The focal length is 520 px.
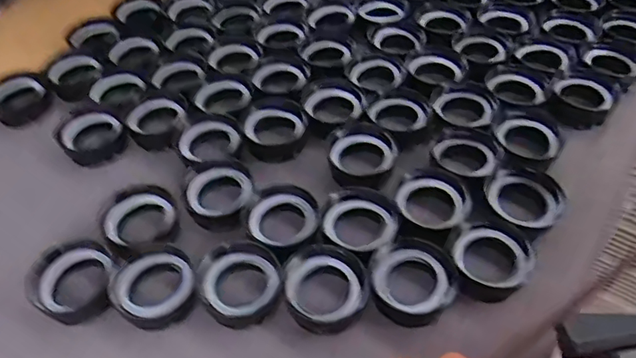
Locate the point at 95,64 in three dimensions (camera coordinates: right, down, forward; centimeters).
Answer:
(-27.3, -14.1, 63.7)

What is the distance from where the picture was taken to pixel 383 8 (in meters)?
0.686

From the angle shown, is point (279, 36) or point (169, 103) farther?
point (279, 36)

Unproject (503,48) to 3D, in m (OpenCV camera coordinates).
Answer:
(0.222, -0.156, 0.623)

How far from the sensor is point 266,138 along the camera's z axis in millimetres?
585

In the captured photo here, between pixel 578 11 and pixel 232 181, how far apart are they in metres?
0.476

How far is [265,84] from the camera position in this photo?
0.628m

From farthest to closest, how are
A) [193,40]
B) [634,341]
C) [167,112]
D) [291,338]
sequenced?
[193,40]
[167,112]
[291,338]
[634,341]

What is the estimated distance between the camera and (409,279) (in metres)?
0.452

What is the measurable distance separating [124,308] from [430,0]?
52.9 cm

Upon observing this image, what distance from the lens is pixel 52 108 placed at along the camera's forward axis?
24.56 inches

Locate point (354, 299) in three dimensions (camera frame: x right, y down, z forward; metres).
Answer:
(0.030, 0.098, 0.424)

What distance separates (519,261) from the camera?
440mm

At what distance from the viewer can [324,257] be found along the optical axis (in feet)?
1.431

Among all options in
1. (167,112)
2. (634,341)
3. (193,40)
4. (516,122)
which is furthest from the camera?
(193,40)

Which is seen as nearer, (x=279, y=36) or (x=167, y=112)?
(x=167, y=112)

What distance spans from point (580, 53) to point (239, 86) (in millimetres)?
395

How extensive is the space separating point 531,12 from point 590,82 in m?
0.138

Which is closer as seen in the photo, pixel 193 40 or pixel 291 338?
pixel 291 338

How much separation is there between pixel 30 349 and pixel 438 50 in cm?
50.4

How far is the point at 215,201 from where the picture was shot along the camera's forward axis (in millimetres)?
516

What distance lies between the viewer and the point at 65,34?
25.87 inches

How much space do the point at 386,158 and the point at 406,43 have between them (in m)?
0.199
